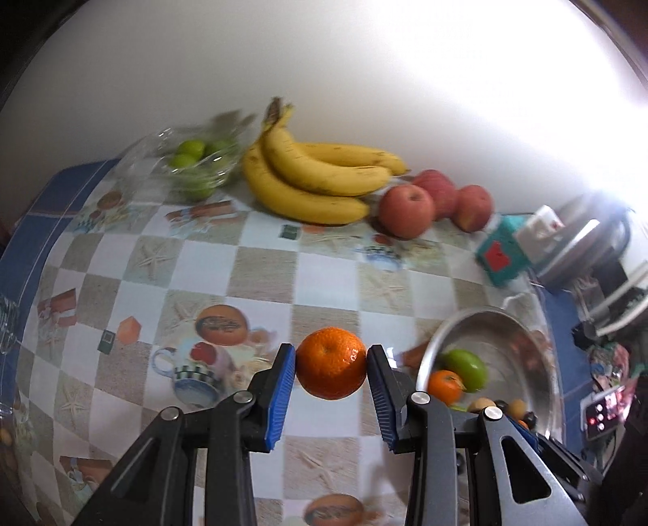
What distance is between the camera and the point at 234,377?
0.197 m

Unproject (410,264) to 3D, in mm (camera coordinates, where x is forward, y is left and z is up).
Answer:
(300, -103, 25)

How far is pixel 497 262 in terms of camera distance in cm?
31.0

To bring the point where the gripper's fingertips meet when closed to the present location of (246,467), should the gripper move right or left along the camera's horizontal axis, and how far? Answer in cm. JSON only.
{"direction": "left", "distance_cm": 2.1}

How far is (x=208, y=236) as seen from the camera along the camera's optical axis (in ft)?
0.852

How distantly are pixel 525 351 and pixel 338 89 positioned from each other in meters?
0.450

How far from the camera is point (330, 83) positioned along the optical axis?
0.271 m

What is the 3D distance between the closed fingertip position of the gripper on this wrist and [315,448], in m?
0.117

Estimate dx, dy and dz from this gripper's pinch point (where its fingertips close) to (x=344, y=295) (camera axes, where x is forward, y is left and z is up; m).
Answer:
(0.127, -0.017, 0.024)

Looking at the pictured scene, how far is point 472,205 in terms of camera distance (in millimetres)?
332

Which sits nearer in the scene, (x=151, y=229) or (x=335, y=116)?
(x=151, y=229)

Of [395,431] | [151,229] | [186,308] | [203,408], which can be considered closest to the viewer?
[395,431]

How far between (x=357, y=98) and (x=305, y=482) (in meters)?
0.464

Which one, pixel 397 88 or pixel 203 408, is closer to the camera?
pixel 203 408

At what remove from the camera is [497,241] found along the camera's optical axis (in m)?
0.301

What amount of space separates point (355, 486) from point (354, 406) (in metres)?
0.079

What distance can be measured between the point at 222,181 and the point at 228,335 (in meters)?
0.186

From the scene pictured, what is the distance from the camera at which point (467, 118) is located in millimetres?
293

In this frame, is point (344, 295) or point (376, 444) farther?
point (344, 295)

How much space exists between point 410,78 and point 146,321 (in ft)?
1.503

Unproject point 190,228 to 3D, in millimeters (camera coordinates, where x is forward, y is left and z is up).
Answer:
(261, 165, 68)

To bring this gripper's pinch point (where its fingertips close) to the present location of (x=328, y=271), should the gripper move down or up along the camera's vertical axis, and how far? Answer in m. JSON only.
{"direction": "up", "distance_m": 0.049}

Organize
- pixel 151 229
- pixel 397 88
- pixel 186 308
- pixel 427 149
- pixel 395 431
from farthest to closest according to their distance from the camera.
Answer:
1. pixel 427 149
2. pixel 397 88
3. pixel 151 229
4. pixel 186 308
5. pixel 395 431

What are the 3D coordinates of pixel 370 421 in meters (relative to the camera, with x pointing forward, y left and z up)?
(0.201, -0.039, -0.124)

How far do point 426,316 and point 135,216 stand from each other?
1.296ft

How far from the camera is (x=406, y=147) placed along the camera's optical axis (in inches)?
13.66

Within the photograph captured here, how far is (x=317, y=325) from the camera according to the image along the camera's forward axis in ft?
0.776
